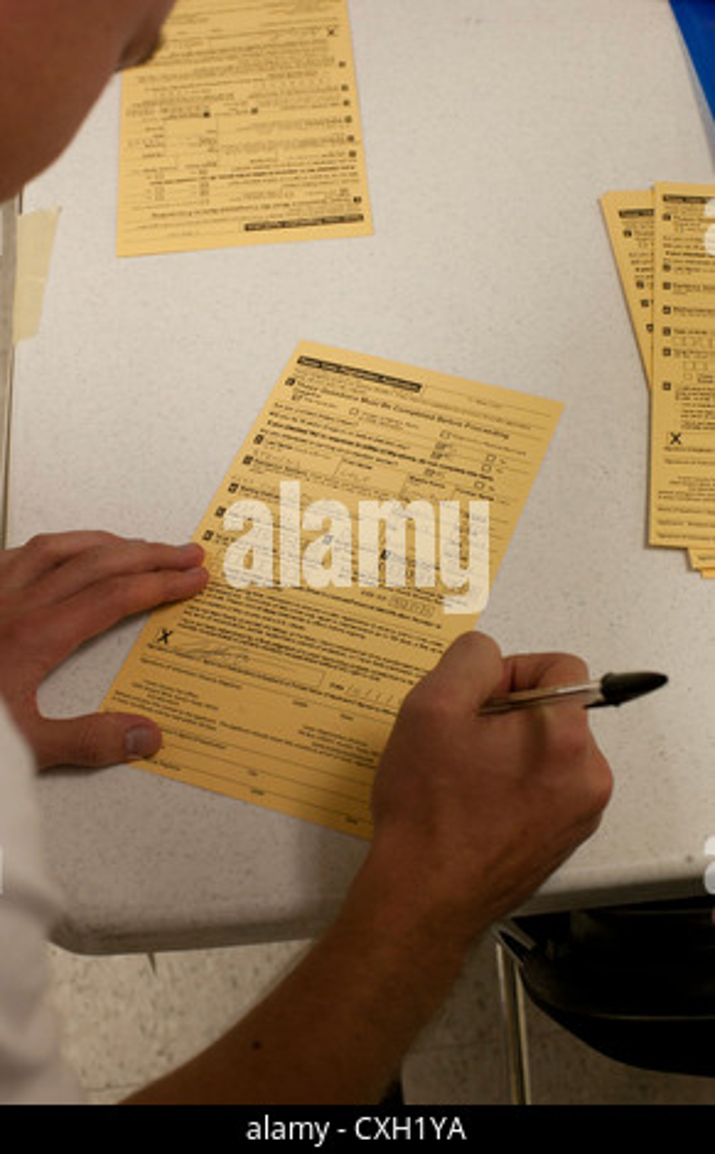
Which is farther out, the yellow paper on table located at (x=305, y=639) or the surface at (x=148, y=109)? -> the surface at (x=148, y=109)
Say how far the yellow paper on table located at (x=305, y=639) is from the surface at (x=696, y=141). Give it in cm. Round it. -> 42 cm
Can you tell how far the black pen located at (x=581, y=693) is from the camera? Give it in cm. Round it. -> 64 cm
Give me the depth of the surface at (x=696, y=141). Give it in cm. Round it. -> 88 cm
